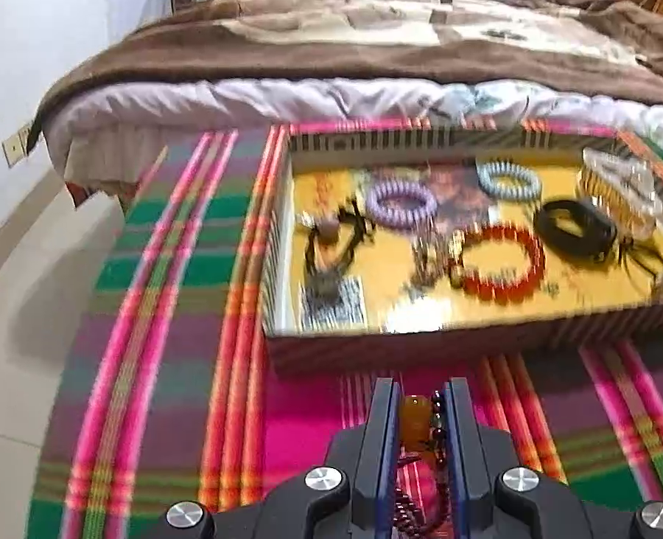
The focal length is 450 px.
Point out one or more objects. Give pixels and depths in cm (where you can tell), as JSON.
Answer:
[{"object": "black band", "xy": [577, 225]}, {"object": "red bead bracelet", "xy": [499, 265]}, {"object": "striped tray", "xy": [503, 338], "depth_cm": 22.2}, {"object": "dark red bead necklace", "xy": [421, 464]}]

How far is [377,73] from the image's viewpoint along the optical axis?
29.66 inches

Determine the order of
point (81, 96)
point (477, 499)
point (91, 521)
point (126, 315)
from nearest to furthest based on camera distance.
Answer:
point (477, 499)
point (91, 521)
point (126, 315)
point (81, 96)

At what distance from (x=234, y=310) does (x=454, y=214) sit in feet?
0.574

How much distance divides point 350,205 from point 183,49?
68.1cm

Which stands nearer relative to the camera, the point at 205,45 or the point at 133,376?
the point at 133,376

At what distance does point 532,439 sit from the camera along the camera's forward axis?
19.6cm

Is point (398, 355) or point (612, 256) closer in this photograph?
point (398, 355)

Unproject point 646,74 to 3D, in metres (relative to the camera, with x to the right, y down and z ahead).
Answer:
(0.794, -0.527, 0.890)

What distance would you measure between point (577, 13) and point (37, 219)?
218.6 cm

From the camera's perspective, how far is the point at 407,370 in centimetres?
23.5

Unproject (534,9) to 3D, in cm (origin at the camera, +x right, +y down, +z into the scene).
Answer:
(83.1, -115.5, 160.2)

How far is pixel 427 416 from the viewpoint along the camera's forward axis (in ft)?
0.389

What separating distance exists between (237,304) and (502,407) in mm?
168

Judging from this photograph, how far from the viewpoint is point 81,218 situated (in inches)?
51.87

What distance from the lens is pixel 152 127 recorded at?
713mm

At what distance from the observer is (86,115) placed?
2.275 feet

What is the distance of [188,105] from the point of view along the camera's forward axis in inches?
27.41
